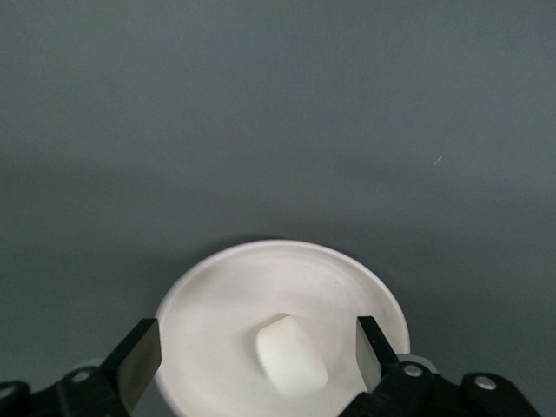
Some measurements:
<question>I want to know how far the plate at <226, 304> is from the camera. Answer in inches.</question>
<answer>Somewhere near 10.6 in.</answer>
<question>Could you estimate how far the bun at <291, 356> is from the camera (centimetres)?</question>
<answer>Around 28.1 cm.</answer>
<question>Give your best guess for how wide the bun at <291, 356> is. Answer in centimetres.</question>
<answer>Maybe 4.6 cm.</answer>
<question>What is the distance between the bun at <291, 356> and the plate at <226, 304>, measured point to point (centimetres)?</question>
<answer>Around 7.2 cm, point to point.</answer>
